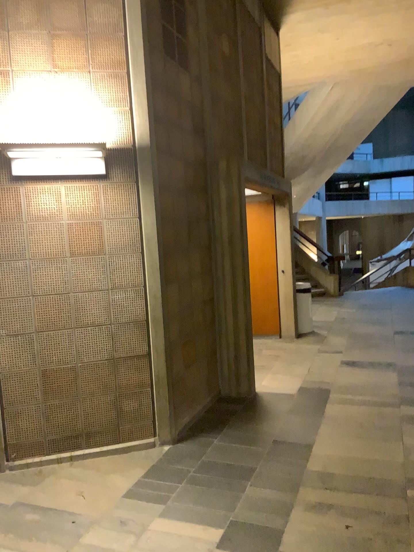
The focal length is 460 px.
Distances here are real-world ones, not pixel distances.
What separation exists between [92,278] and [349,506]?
7.05ft

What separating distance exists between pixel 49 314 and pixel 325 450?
6.98 ft

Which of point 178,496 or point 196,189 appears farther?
point 196,189

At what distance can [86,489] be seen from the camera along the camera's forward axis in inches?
112

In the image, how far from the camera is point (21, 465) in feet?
10.3

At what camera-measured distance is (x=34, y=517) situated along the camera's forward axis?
8.47ft

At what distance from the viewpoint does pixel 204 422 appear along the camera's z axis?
3779 mm

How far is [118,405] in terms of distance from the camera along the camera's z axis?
3.36m

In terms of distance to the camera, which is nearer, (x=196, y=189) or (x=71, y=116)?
(x=71, y=116)

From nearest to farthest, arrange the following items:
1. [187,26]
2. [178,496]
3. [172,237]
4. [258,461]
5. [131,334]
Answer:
[178,496], [258,461], [131,334], [172,237], [187,26]

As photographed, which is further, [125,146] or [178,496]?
[125,146]

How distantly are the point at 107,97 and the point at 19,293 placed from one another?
1.49 m

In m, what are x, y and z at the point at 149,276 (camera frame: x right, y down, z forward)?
(-0.41, 0.04, 3.31)

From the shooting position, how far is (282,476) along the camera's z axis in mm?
2877

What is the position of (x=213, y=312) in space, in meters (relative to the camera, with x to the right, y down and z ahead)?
(0.07, 0.41, 4.42)

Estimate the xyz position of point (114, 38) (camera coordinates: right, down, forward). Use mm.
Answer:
(-635, -1599, 3182)

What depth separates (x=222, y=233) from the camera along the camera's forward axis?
170 inches

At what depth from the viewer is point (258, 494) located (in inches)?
106

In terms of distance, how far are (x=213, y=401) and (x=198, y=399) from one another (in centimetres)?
24

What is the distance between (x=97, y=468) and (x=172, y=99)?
282 centimetres

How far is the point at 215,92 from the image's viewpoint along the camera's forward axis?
186 inches

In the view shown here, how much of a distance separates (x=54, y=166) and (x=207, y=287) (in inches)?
74.6

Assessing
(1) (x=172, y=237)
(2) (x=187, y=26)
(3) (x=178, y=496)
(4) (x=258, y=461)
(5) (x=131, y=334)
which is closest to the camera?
(3) (x=178, y=496)
